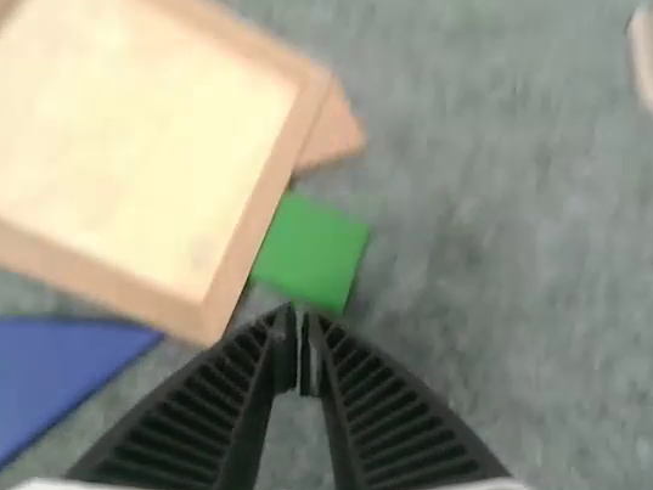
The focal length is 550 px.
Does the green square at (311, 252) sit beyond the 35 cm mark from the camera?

no

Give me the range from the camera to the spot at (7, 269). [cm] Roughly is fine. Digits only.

17

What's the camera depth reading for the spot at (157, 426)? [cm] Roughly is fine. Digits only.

9

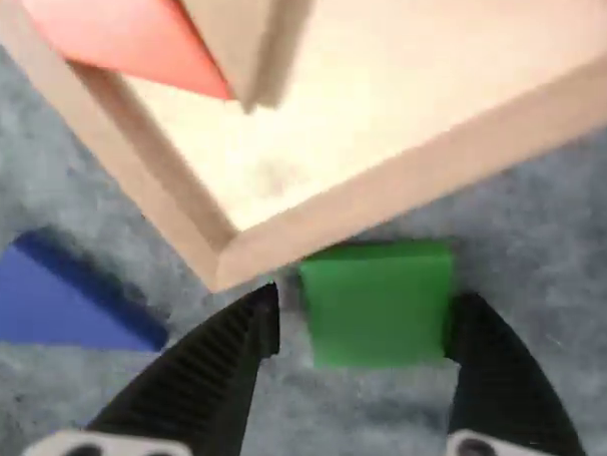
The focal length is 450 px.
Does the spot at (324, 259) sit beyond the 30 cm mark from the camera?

no

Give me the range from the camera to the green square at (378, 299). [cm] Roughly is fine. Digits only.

12

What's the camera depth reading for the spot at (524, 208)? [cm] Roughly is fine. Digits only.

11

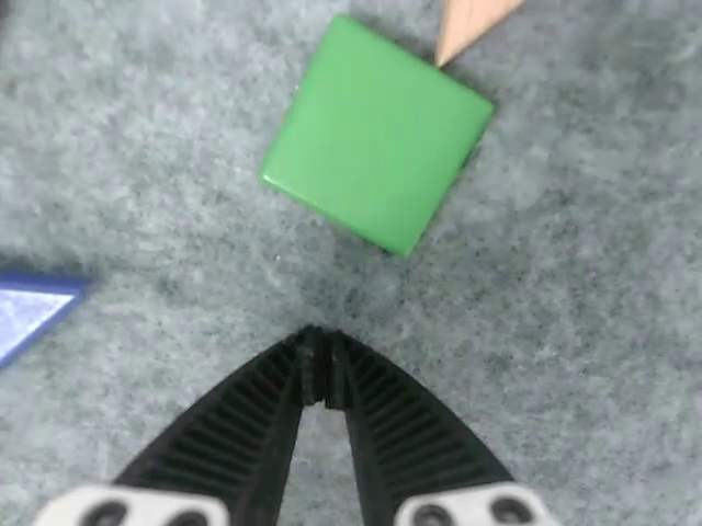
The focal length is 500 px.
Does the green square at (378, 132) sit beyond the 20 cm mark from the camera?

no

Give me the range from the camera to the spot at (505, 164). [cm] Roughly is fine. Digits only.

11

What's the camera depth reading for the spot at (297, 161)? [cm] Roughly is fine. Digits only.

10

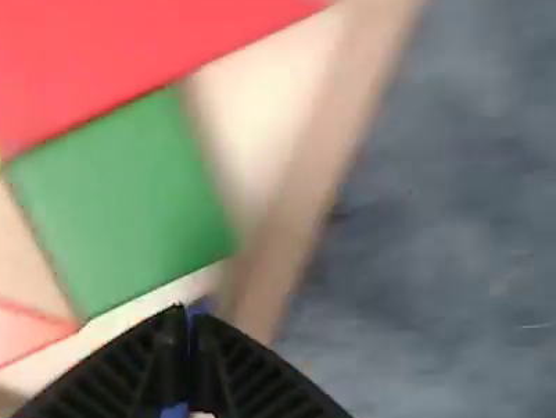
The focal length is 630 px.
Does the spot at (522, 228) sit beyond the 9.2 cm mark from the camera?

yes

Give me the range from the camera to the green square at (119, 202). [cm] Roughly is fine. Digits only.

12

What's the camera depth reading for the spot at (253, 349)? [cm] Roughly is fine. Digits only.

11

